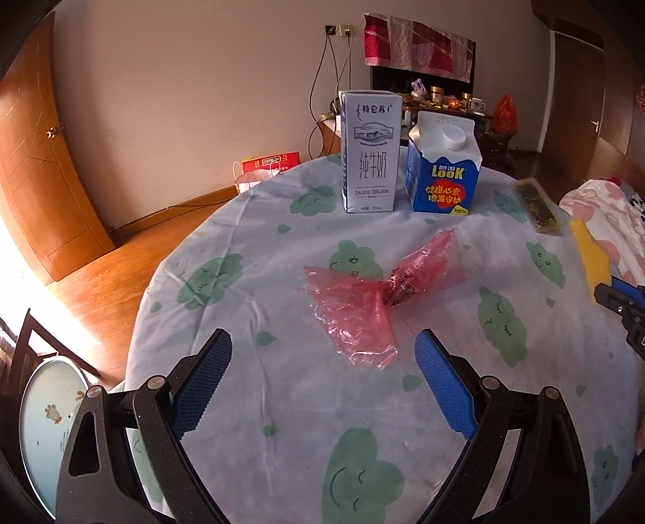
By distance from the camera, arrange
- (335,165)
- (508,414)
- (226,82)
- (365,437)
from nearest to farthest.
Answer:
(508,414), (365,437), (335,165), (226,82)

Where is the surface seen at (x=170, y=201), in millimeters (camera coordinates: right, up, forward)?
(-1027, 424, 1410)

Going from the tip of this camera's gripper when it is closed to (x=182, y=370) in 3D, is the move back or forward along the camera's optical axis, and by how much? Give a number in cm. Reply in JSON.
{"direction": "back", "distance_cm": 5.5}

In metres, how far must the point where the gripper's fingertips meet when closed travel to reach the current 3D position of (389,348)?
0.055

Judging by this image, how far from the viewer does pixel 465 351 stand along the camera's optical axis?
0.148 m

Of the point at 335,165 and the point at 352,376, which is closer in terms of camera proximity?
the point at 352,376

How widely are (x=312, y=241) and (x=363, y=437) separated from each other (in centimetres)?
17.3

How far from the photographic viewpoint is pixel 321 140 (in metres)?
1.521

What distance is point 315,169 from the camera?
0.338 meters

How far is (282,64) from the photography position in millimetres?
1088

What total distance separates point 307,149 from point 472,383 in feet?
5.534

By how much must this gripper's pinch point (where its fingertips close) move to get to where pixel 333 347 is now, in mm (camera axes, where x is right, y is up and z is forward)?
(7, -21, 31)

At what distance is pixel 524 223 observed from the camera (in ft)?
0.796

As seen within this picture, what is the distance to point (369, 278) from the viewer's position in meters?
0.201

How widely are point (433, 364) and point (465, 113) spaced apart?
1652mm

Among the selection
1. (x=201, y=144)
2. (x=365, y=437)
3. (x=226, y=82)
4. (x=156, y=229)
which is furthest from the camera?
(x=156, y=229)

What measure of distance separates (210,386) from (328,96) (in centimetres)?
166.0

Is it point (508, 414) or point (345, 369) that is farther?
point (345, 369)

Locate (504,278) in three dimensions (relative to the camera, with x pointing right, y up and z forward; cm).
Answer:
(17.1, -1.3, 18.9)

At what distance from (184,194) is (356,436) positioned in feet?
5.591

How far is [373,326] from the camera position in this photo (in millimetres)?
158

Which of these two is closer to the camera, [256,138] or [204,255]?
[204,255]

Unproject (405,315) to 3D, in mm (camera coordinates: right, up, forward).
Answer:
(61, -38, 176)

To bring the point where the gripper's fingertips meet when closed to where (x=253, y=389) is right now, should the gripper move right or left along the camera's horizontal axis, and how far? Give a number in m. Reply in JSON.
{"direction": "left", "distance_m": 0.044}

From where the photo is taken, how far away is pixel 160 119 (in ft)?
3.408

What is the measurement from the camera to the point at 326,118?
4.450 ft

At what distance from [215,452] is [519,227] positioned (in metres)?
0.372
